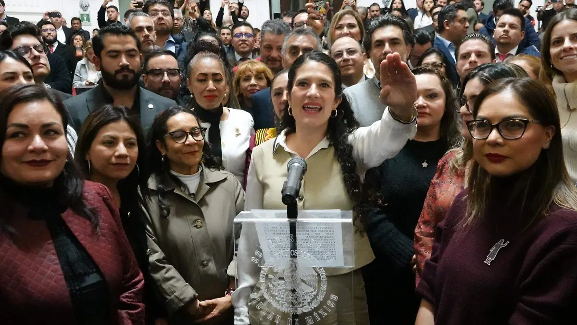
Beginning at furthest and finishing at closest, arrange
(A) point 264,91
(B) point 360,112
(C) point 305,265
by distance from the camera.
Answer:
(A) point 264,91 > (B) point 360,112 > (C) point 305,265

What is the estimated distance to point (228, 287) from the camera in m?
2.24

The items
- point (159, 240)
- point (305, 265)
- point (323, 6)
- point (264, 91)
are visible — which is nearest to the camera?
point (305, 265)

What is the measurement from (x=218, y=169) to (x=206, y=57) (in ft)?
3.02

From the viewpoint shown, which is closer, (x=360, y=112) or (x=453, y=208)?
(x=453, y=208)

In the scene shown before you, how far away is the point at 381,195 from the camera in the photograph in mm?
2018

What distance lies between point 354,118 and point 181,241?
0.87 metres

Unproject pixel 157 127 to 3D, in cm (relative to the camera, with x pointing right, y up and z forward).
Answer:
(-60, 16, 239)

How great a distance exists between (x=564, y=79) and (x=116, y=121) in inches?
81.9

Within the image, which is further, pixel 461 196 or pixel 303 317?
pixel 461 196

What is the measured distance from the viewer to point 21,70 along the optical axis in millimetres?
2535

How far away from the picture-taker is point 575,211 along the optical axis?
4.05 ft

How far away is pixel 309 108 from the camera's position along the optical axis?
1.83 meters

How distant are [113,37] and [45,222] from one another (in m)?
1.76

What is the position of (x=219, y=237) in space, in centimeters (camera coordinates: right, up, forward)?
(-29, -32, 221)

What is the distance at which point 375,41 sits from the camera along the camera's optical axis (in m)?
3.02

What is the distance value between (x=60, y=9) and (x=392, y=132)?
11.7m

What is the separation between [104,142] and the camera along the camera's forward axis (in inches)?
84.0

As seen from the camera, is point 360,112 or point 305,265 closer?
point 305,265

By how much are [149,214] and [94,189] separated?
0.40 meters

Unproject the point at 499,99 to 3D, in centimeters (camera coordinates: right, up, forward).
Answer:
(56, 16, 137)

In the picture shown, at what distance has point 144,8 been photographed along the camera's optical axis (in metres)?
5.00

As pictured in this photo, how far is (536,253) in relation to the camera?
1203 millimetres
